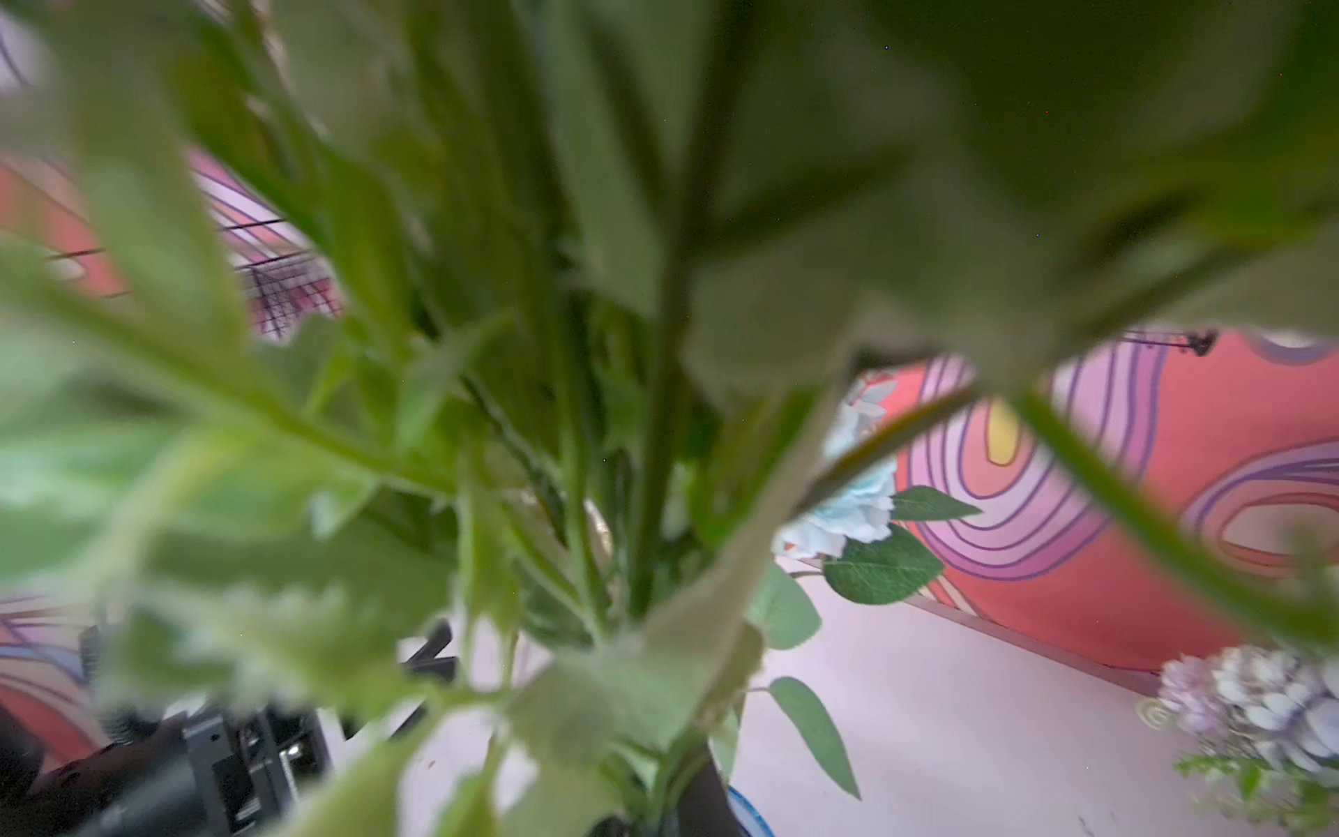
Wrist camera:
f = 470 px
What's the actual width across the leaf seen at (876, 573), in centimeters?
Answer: 2.3 centimeters
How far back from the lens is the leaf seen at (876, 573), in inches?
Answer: 6.7 inches
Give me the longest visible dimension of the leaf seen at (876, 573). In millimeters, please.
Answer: 33 millimeters
